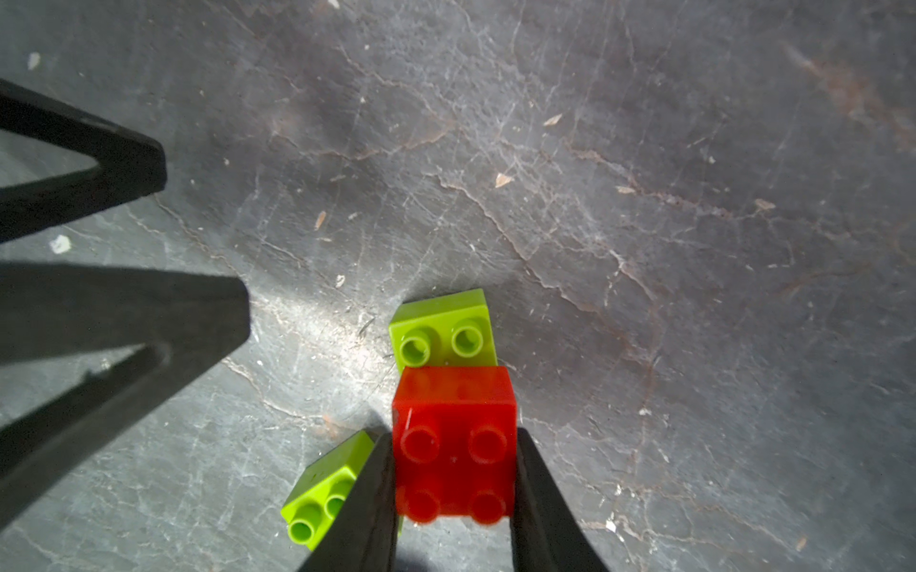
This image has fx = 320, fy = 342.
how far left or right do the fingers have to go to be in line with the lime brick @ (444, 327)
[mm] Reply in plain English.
The horizontal offset in the image from the tool tip to the lime brick @ (444, 327) is 3 millimetres to the left.

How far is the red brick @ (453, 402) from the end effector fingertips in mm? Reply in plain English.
Right now, the red brick @ (453, 402) is 25 millimetres from the gripper tips.

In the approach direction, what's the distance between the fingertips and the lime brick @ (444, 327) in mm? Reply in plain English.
Projected onto the approach axis, the distance from the fingertips to the lime brick @ (444, 327) comes to 20 millimetres.

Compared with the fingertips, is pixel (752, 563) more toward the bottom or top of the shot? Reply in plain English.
Pixel (752, 563) is closer to the bottom edge than the fingertips.

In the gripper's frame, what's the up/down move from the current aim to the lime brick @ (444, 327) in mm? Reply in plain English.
Viewed through the wrist-mounted camera, the lime brick @ (444, 327) is displaced vertically from the gripper's boresight by 31 millimetres up.

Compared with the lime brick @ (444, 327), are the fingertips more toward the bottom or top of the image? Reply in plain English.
The fingertips are closer to the bottom edge than the lime brick @ (444, 327).

